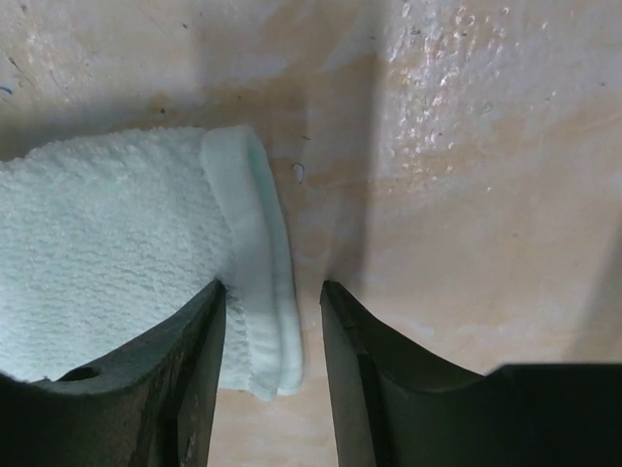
Prompt: In this image, how far are the gripper's fingertips from the towel at (36,255), in millimeters? Roughly is fine.
Response: approx. 77 millimeters

